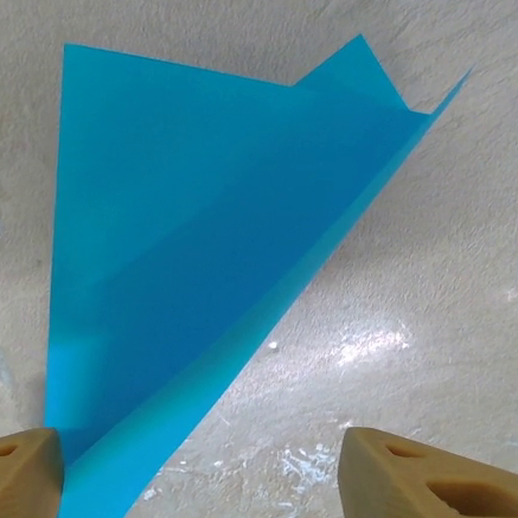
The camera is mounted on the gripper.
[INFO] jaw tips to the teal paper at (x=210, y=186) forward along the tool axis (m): 0.046
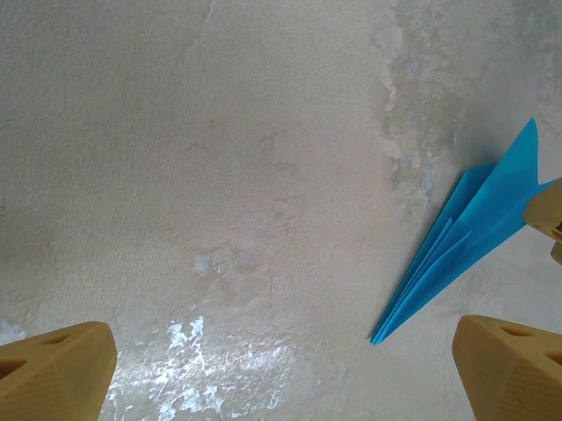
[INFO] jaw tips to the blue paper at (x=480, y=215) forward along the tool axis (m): 0.151
